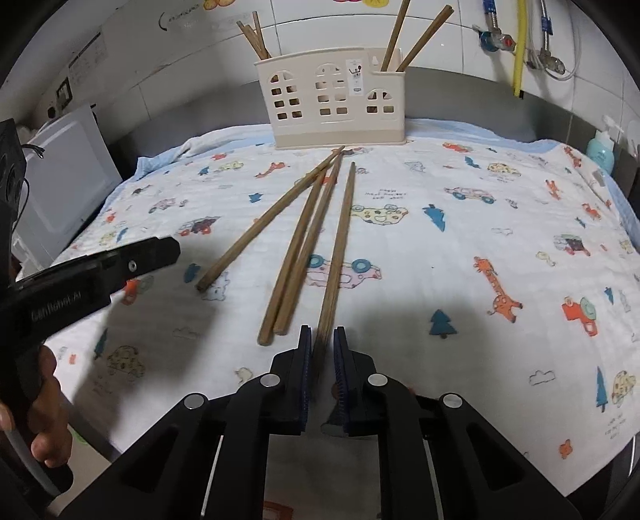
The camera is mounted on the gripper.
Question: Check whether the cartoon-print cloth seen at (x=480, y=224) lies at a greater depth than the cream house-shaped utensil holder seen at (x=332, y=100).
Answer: Nope

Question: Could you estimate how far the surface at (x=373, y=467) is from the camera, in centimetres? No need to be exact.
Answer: 8 cm

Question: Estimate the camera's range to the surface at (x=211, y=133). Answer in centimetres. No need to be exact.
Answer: 38 cm

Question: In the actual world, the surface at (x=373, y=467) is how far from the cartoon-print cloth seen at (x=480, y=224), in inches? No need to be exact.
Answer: 8 in

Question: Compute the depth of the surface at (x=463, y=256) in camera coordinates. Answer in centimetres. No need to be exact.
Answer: 15 cm

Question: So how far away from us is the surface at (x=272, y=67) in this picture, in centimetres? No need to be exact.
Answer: 23 cm

